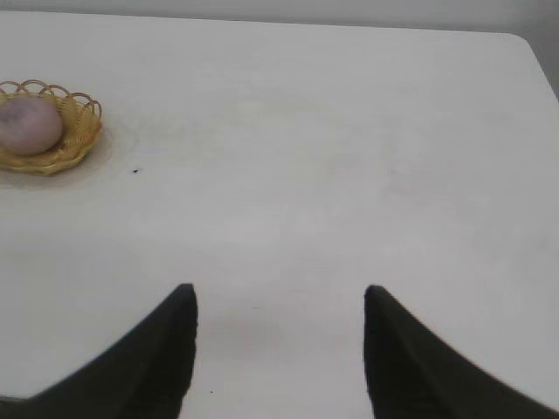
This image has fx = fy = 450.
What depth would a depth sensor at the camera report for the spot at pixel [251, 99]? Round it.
Approximately 19 inches.

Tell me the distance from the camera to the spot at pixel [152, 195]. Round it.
Somewhere near 16 inches.

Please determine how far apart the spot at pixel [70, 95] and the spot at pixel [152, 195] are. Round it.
About 6 inches apart.

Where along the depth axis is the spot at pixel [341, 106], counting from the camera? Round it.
Approximately 19 inches.

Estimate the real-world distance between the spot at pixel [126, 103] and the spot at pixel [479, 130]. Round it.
I get 15 inches.

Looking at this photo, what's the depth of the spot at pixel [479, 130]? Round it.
Looks like 18 inches.

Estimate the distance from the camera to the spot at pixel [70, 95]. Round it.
Approximately 18 inches.

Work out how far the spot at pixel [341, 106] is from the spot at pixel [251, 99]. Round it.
4 inches or so.

